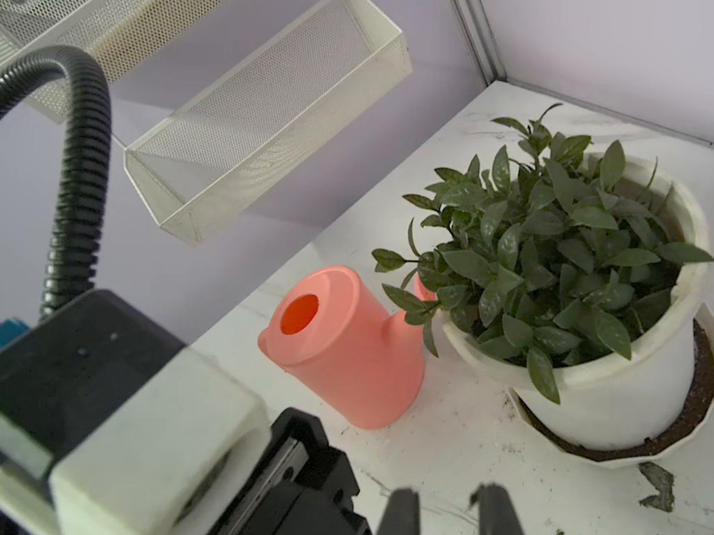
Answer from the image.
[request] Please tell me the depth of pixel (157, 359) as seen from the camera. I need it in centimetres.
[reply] 10.4 cm
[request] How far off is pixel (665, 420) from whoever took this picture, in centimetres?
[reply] 29.3 cm
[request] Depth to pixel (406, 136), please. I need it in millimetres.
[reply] 750 mm
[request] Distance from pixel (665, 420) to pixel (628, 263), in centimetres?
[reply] 14.3 cm
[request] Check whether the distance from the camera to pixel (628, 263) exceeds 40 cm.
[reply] no
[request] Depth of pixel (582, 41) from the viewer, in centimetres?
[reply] 52.1 cm
